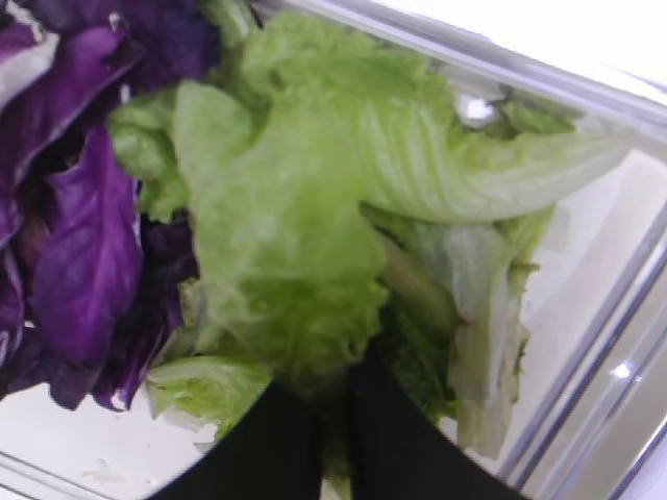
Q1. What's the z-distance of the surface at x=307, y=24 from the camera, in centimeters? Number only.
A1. 10

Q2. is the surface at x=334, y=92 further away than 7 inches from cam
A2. no

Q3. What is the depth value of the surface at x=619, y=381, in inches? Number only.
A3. 6

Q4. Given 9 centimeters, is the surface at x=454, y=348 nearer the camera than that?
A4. no

